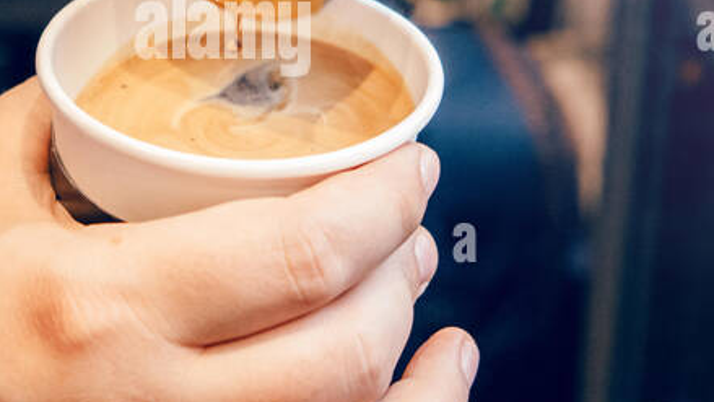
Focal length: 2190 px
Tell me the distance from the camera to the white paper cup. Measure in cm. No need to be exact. 43 centimetres
